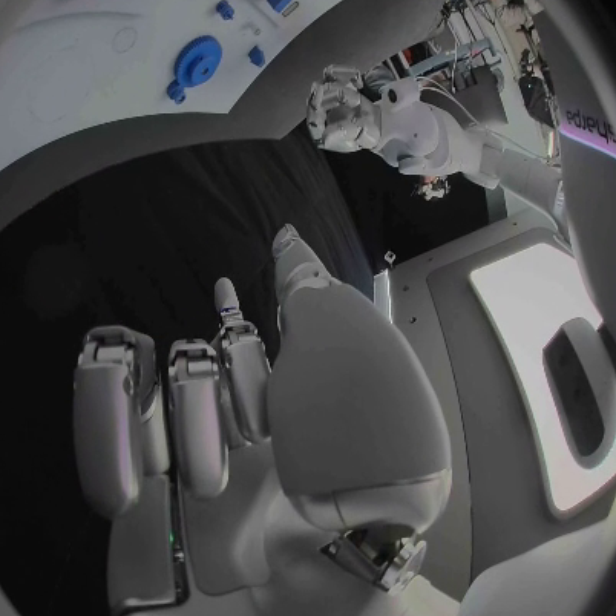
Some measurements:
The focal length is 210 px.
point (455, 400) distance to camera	1349 mm
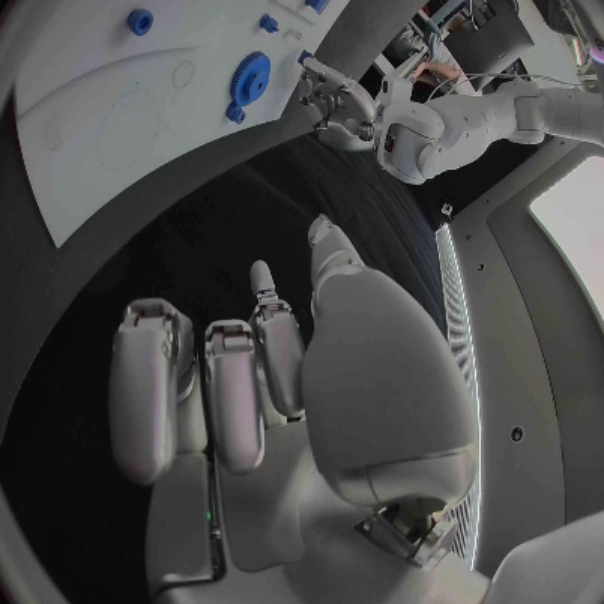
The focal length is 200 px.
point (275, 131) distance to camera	384 mm
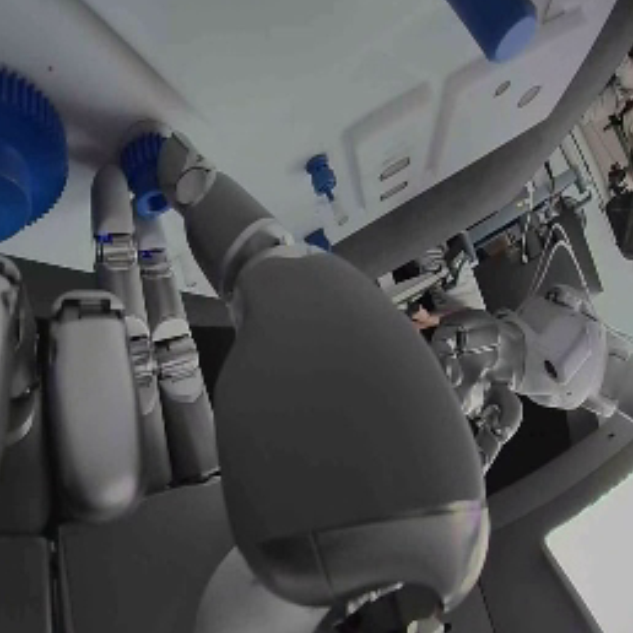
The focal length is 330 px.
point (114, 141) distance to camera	95 mm
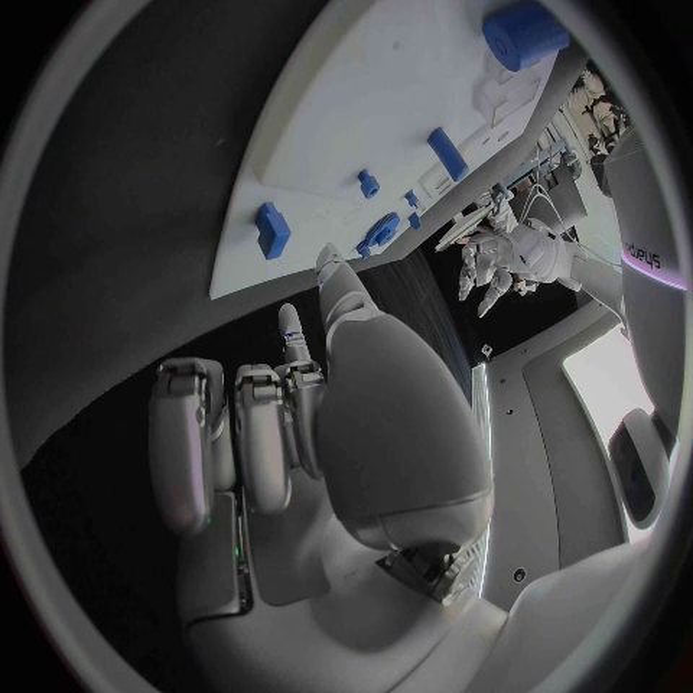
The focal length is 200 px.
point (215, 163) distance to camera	68 mm
